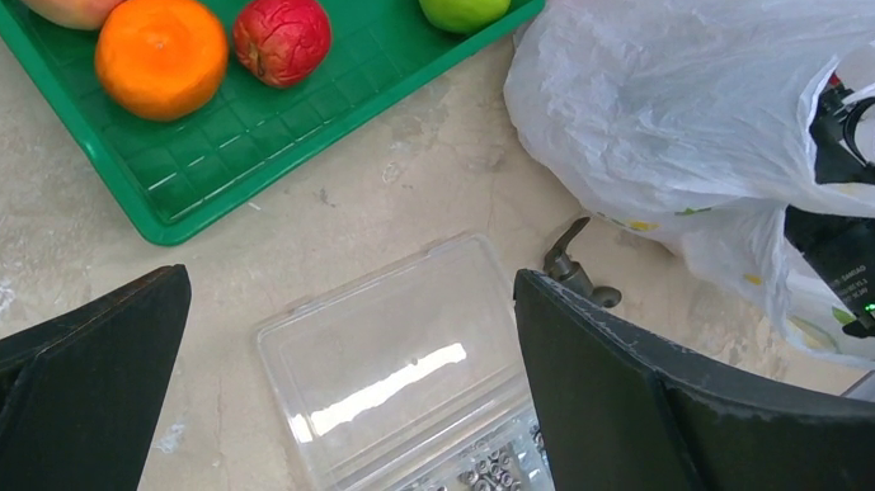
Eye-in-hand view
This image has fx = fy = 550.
If I add a logo on one half, which half makes it overlap the part of the bag near <673, 65>, left or right? right
Would tapping the bag near <673, 65> from the left move it closer to the middle of the image? no
Gust hitting the green tray near <184, 168> on its centre-facing side: would it move right or left in the photo? left
